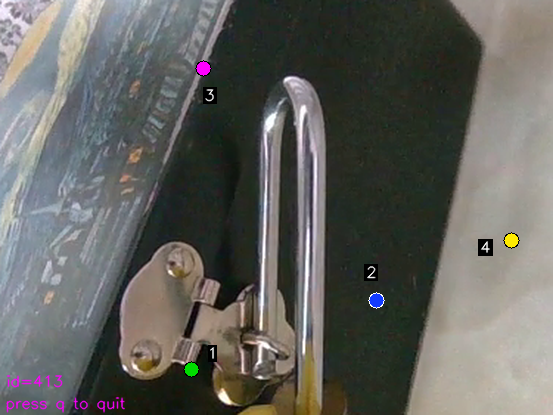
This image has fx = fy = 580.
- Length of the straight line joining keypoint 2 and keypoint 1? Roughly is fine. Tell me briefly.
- Somewhere around 5 centimetres.
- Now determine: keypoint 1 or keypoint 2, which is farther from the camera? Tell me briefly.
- Farther: keypoint 2
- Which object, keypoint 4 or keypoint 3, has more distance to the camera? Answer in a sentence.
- That would be keypoint 4.
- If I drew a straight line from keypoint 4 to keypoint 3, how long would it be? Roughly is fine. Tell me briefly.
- Close to 9 centimetres.
